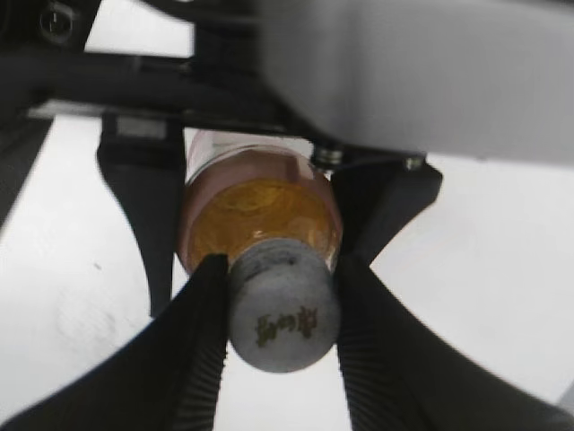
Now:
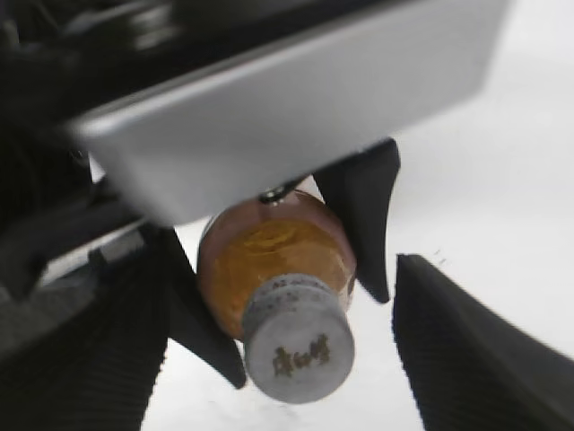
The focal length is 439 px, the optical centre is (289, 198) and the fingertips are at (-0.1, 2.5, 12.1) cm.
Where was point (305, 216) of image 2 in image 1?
[323, 197]
